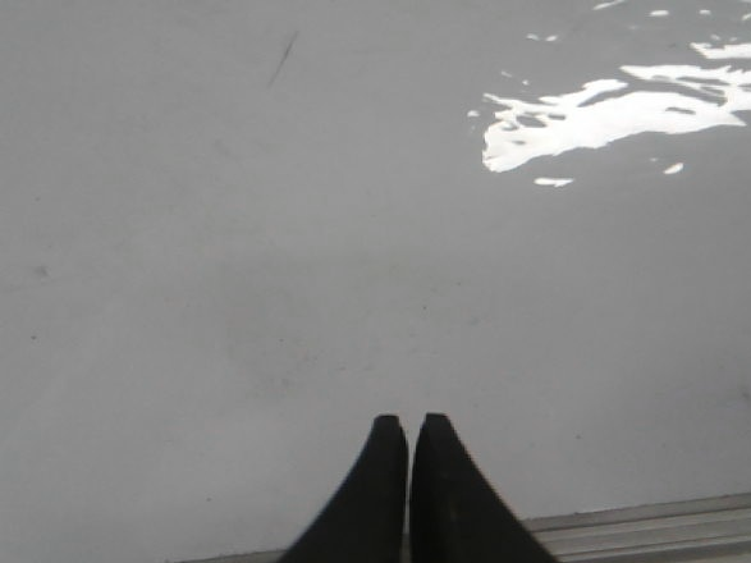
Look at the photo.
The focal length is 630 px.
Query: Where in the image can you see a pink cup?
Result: I'd need a view that shows the pink cup, and this one doesn't.
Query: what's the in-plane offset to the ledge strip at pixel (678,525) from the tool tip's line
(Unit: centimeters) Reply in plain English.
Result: 5.9 cm to the right and 2.7 cm down in the gripper's own frame.
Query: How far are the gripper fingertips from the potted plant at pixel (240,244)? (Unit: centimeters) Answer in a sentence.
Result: I don't see the potted plant anywhere in the frame.
